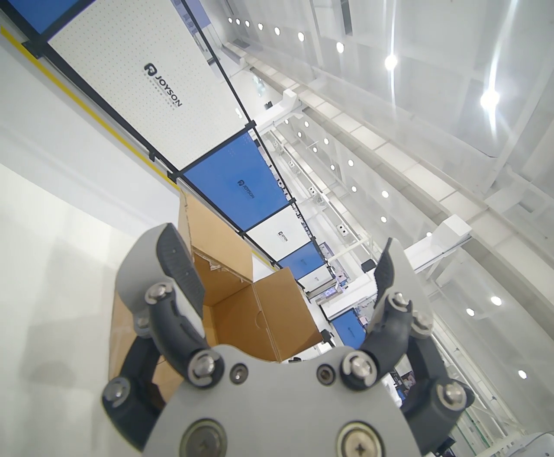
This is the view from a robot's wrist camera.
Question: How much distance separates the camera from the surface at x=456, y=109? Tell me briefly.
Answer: The distance from the camera to the surface at x=456, y=109 is 634.9 cm.

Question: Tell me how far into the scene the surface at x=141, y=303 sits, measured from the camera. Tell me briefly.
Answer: Looking through the camera, the surface at x=141, y=303 is about 10.9 cm away.

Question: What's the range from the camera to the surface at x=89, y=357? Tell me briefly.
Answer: The surface at x=89, y=357 appears at a camera distance of 29.5 cm.

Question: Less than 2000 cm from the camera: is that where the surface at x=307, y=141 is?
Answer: yes

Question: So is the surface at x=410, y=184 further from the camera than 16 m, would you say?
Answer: no

